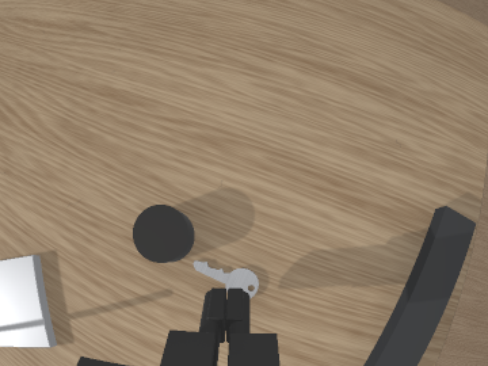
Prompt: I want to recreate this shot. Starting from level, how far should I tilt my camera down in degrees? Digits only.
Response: 77

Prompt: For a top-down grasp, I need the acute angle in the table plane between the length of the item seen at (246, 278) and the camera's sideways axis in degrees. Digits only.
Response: 33

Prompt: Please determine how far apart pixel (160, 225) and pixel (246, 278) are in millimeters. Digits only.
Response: 58

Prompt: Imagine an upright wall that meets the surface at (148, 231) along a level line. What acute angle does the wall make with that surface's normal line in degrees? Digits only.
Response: 0

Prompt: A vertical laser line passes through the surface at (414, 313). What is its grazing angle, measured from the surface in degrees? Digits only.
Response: 90

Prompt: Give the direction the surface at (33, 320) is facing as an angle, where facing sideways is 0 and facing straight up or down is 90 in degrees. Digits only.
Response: 90

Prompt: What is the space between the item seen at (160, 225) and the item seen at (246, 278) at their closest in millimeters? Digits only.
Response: 6

